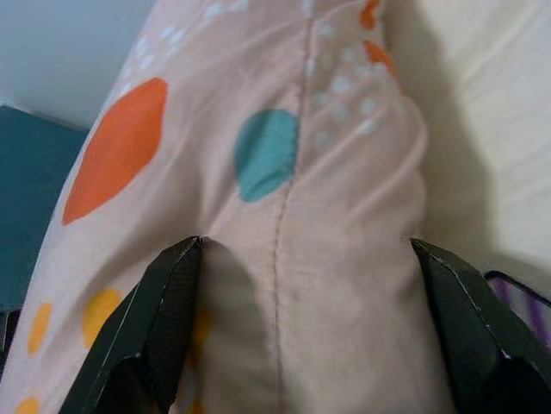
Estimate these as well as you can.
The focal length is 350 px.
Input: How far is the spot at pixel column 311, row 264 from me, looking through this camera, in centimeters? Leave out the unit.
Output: 9.1
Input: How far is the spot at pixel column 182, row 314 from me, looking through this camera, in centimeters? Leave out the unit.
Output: 8.9
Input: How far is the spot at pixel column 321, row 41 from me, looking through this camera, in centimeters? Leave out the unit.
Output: 12.0
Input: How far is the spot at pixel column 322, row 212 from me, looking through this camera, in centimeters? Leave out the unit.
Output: 9.6
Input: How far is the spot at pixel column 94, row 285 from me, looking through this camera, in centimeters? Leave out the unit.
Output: 10.4
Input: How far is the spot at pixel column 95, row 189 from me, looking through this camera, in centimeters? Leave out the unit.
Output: 12.5
